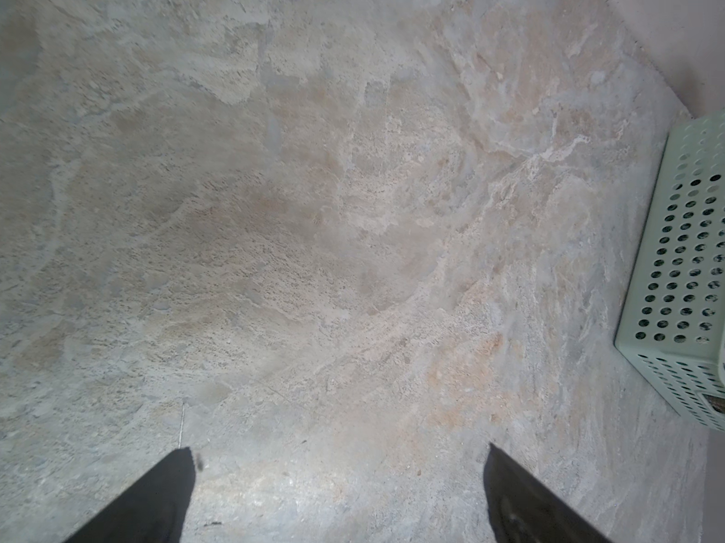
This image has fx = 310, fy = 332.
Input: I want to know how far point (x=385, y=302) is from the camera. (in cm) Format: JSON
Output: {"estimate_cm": 21.3}
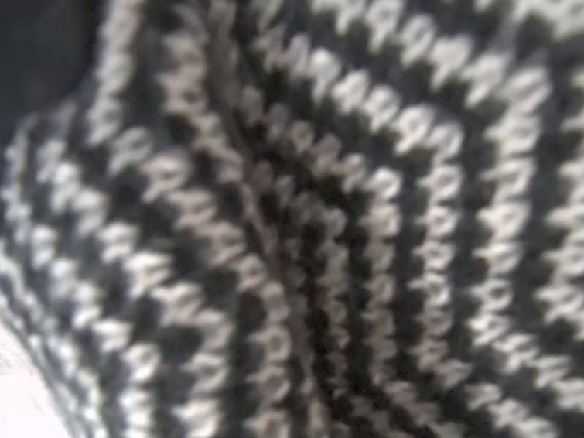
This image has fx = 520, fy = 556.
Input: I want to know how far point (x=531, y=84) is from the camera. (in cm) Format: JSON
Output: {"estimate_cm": 5.4}
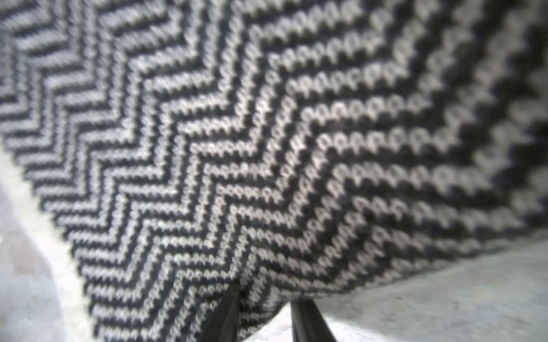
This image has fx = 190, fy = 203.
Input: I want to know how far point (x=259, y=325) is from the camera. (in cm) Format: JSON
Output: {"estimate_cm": 9.1}
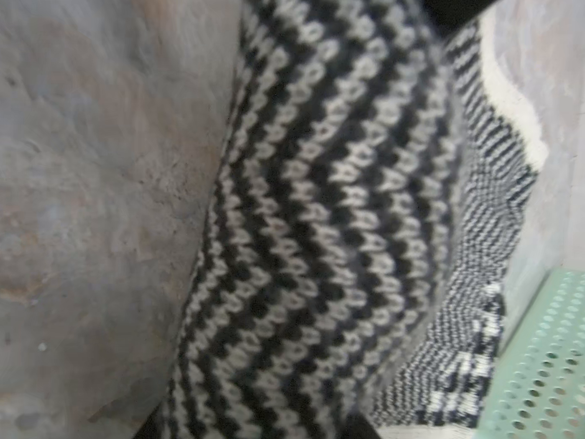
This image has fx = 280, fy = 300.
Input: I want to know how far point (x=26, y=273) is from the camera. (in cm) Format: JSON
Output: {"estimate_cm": 5.9}
